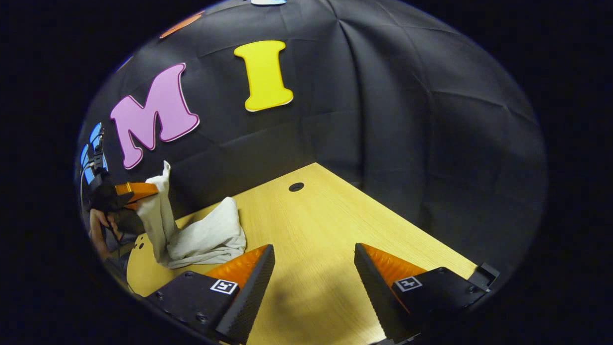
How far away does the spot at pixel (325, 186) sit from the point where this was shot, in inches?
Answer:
19.0
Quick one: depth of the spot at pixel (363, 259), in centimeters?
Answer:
10.9
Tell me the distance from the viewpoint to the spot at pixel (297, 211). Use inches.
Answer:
16.3
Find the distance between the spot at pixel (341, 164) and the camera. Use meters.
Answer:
0.662
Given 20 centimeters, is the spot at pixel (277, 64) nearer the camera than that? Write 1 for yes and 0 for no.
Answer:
0
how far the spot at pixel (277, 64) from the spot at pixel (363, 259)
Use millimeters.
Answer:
604
